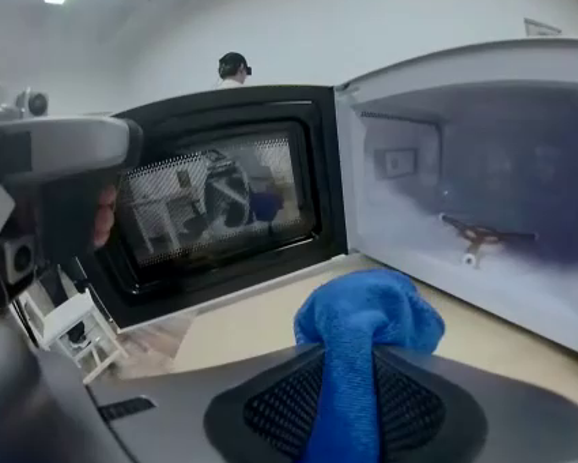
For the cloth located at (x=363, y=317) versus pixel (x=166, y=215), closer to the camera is the cloth located at (x=363, y=317).
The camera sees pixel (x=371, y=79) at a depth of 18.3cm.
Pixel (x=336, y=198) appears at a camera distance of 27.0cm.
